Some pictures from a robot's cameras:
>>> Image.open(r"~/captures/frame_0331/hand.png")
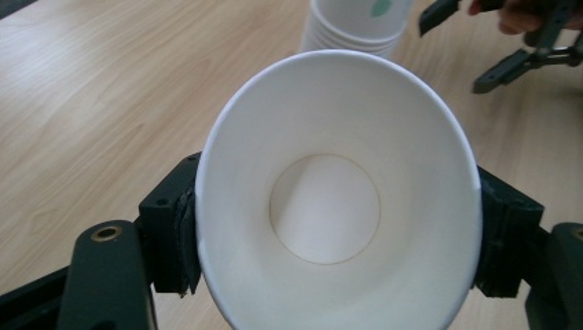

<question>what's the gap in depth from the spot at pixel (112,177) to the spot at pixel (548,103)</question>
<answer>Approx. 12.8 cm</answer>
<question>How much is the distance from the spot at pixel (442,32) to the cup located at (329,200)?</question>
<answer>Approx. 37.5 cm</answer>
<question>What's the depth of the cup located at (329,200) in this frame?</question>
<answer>Approx. 13.2 cm</answer>
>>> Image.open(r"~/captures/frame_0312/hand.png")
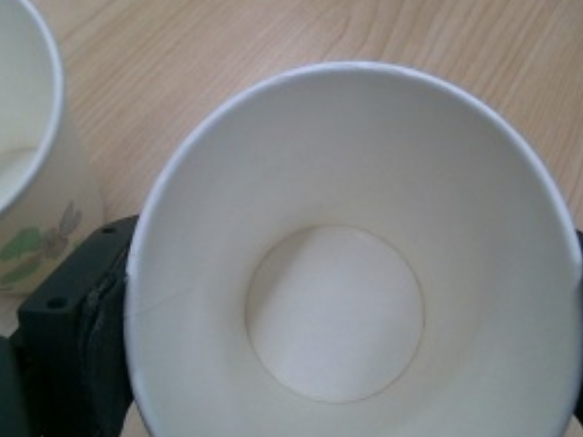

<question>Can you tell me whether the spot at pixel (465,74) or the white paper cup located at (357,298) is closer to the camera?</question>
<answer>The white paper cup located at (357,298)</answer>
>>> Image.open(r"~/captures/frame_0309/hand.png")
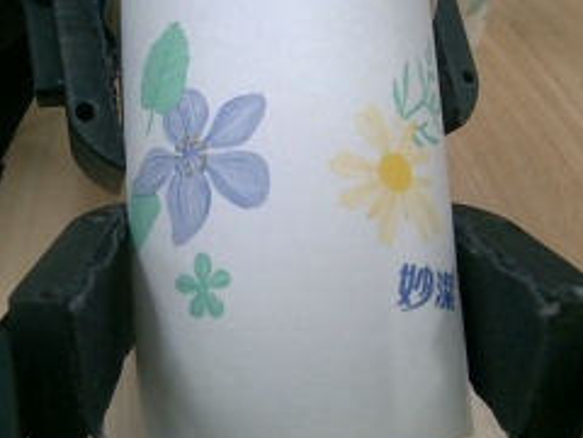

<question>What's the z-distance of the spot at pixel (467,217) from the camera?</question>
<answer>Approx. 9.1 cm</answer>
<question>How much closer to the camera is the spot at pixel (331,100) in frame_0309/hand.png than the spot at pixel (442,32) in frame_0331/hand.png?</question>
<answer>32.1 cm</answer>
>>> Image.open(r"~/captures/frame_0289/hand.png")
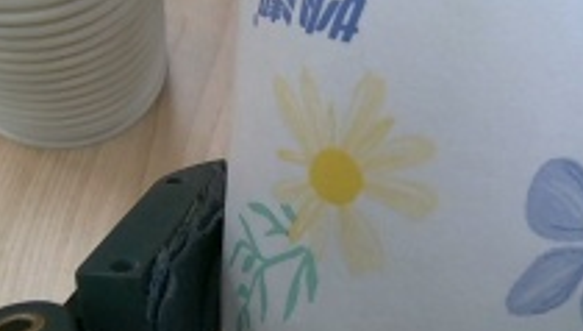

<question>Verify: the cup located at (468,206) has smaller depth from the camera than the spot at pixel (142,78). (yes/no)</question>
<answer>Yes</answer>
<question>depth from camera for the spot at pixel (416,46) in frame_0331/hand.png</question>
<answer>Approx. 37.2 cm</answer>
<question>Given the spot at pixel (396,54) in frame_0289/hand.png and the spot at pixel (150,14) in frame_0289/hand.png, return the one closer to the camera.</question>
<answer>The spot at pixel (396,54) in frame_0289/hand.png</answer>
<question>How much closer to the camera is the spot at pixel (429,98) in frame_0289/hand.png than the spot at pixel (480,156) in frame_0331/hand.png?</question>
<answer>25.5 cm</answer>
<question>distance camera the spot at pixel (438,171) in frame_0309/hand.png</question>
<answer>Approx. 8.3 cm</answer>
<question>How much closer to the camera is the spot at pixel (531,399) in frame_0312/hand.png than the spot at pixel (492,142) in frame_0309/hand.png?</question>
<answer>20.8 cm</answer>
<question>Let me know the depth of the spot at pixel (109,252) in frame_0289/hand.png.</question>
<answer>Approx. 7.4 cm</answer>
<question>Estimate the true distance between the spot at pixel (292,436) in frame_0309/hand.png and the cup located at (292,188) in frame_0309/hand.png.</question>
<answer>Approx. 3.2 cm</answer>
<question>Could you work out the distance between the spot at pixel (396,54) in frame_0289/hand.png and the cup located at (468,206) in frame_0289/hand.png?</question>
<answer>Approx. 1.5 cm</answer>
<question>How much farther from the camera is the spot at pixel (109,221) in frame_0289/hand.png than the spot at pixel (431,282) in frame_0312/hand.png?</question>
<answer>9.2 cm</answer>
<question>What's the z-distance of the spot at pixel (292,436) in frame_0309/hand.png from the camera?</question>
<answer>Approx. 6.7 cm</answer>
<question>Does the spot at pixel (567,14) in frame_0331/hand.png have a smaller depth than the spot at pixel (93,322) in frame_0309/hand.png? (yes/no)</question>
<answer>No</answer>
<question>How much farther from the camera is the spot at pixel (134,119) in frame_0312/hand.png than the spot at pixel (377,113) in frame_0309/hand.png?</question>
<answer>11.5 cm</answer>
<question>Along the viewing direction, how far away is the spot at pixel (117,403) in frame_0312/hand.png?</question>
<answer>Approx. 7.5 cm</answer>
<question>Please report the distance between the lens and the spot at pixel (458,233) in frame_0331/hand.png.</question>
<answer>Approx. 7.8 cm</answer>
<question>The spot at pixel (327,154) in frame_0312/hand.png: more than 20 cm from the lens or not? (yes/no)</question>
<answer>No</answer>
